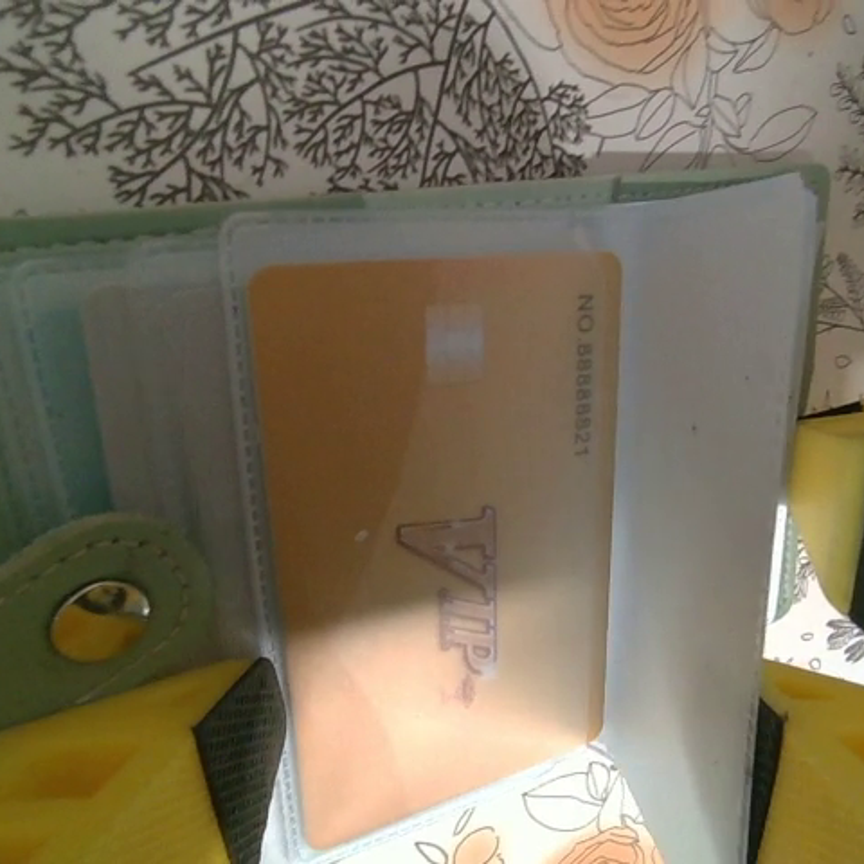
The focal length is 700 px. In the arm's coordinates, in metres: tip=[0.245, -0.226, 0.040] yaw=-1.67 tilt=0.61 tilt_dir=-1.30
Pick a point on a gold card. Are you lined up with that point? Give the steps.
Gold card: at (434, 540)
Spot straight below the gripper: (426, 634)
Gap right in the picture ≈ 0.001 m
Gap up in the picture ≈ 0.016 m
Picture right, in the arm's axes = (cos(yaw), sin(yaw)) = (cos(-1.67), sin(-1.67)) = (-0.099, -0.995)
Picture up, in the arm's axes = (-sin(yaw), cos(yaw)) = (0.995, -0.099)
Move = gap right × picture right + gap up × picture up = 0.001 × (-0.099, -0.995) + 0.016 × (0.995, -0.099) = (0.016, -0.003) m
Goal = tip + move = (0.245, -0.226) + (0.016, -0.003) = (0.261, -0.229) m
Length of the move = √(0.016² + (-0.003)²) = 0.016 m
Lined up (within 0.02 m)? 0.016 < 0.02, so yes
